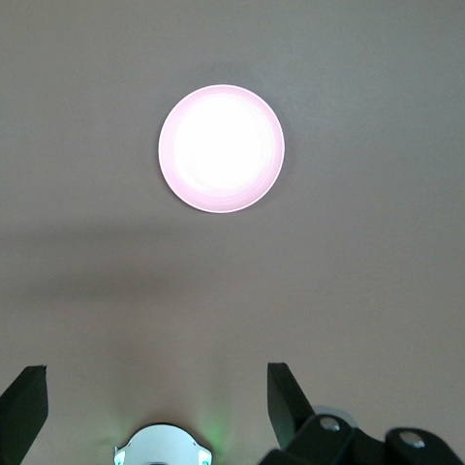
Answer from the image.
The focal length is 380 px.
Would you mind estimating how wide the pink plate is? Say it as you would aloud.
Answer:
one hundred ninety-eight millimetres
How far back from the lens is the pink plate? Say it as you would aloud.
Answer:
six hundred two millimetres
